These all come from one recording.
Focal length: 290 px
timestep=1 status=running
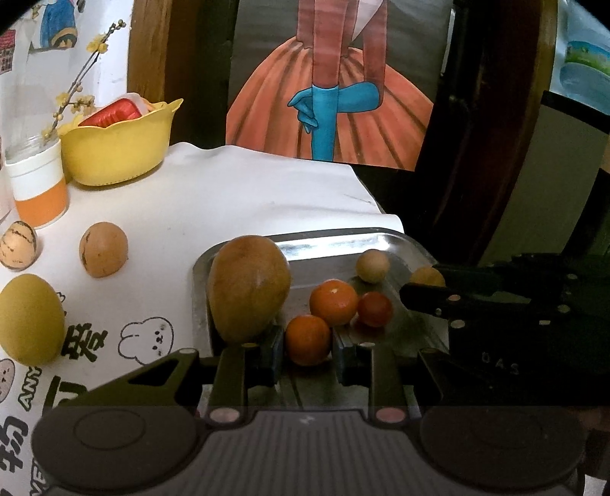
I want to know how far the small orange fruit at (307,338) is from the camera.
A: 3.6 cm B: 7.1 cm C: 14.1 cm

C

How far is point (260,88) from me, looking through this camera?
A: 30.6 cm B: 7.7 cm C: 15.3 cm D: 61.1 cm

D

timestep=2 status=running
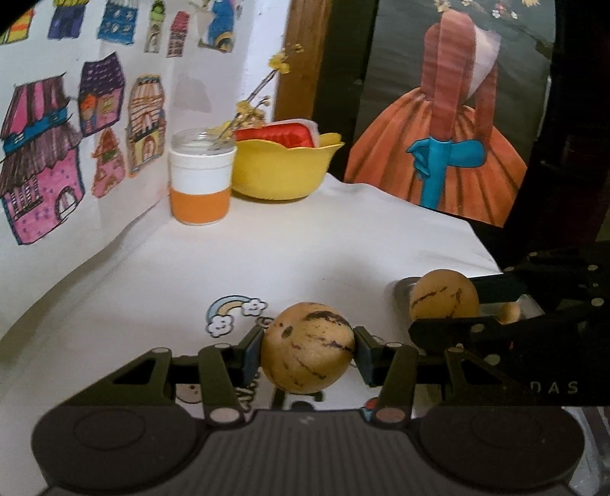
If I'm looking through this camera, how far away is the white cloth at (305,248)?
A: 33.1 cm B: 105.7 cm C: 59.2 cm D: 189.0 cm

A

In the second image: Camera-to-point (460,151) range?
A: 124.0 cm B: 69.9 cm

B

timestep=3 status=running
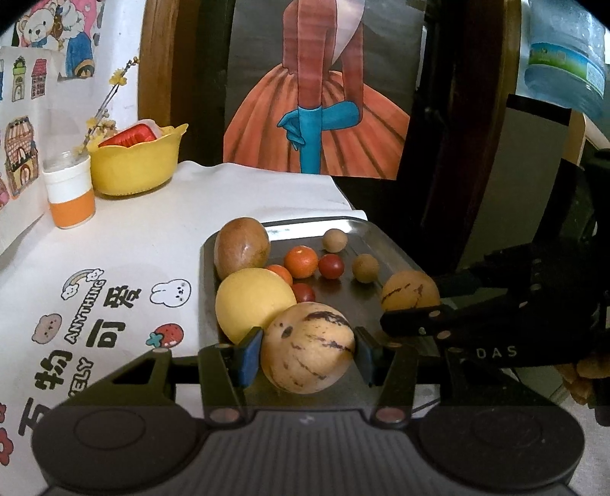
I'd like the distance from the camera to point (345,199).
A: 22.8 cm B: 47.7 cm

B

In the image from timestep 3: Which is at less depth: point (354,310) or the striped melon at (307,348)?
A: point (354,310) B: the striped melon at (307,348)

B

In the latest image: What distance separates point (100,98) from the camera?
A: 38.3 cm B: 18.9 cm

A

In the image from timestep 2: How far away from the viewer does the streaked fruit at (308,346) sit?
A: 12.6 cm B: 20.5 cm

A

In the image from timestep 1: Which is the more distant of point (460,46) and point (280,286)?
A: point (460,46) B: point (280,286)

A

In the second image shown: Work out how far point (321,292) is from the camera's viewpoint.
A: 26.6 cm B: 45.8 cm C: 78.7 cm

A

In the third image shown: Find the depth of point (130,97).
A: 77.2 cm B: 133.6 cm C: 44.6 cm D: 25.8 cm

C

